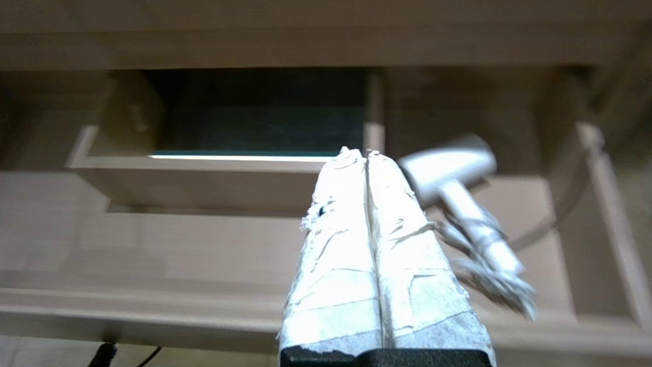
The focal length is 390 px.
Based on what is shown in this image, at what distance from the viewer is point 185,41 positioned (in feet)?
1.526

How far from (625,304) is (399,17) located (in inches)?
14.95

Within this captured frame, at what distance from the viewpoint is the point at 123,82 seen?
58.4cm

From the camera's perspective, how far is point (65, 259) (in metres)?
0.559

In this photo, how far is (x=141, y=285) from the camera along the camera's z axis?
0.532m

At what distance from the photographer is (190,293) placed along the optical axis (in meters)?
0.524

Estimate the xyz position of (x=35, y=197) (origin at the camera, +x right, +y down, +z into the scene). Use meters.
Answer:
(-0.460, 0.023, 0.613)

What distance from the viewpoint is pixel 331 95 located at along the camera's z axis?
69.2cm

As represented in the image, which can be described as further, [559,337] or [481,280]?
[481,280]

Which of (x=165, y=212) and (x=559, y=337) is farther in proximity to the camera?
(x=165, y=212)

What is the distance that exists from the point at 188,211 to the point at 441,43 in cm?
41.5

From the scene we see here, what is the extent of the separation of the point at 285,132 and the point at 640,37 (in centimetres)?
48.7

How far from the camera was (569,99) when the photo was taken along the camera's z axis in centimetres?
50.4

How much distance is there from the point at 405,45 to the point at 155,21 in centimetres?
28.8

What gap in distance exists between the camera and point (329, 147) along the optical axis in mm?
639

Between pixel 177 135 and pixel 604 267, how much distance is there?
0.651 metres

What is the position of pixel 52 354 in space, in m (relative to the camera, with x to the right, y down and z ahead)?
(-0.521, 0.326, 0.735)

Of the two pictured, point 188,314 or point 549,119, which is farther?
point 549,119

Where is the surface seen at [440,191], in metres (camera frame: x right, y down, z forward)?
(0.155, 0.011, 0.524)

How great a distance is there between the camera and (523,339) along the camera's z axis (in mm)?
326

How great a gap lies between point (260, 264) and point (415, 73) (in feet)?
1.186
